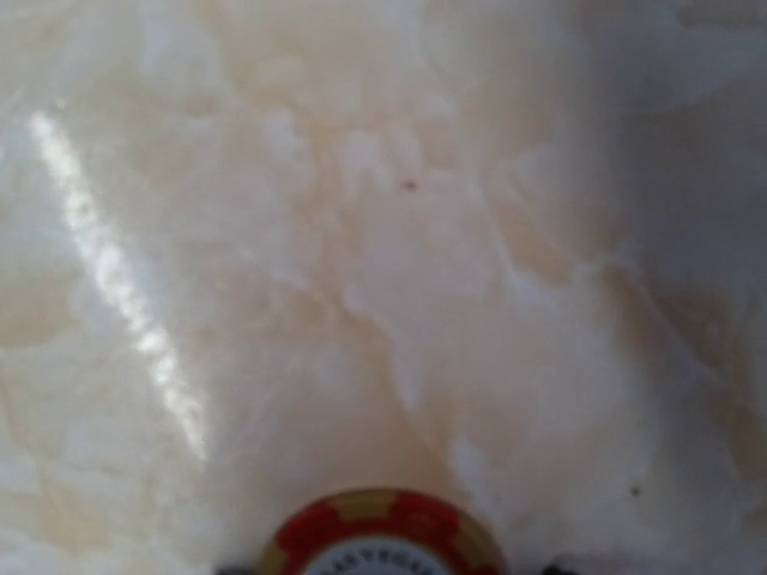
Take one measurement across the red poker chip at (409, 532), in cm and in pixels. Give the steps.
Real size ≈ 3.3 cm
Opposite edges: (277, 532), (485, 532)
Size in the image = 485 − 277 = 208 px
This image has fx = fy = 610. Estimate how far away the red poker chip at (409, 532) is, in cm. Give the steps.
Distance from the camera = focal length × real size / size in the image = 610 × 3.3 / 208 = 9.7 cm
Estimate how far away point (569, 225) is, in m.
0.084
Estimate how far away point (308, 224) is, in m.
0.084
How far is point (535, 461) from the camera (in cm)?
9.0
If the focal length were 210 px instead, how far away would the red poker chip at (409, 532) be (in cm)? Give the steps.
Distance from the camera = focal length × real size / size in the image = 210 × 3.3 / 208 = 3.3 cm
